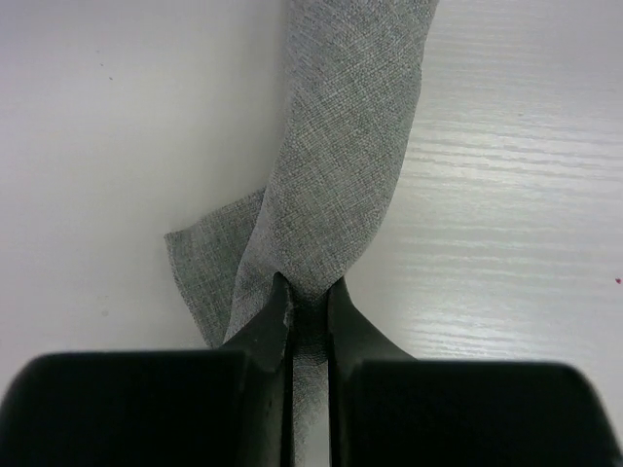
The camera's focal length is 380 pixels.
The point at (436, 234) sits 160 mm from the camera.
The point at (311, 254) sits 131 mm from the camera.
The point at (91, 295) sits 178 mm from the camera.
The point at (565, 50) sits 150 mm from the camera.
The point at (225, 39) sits 165 mm from the camera.
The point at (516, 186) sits 155 mm from the camera.
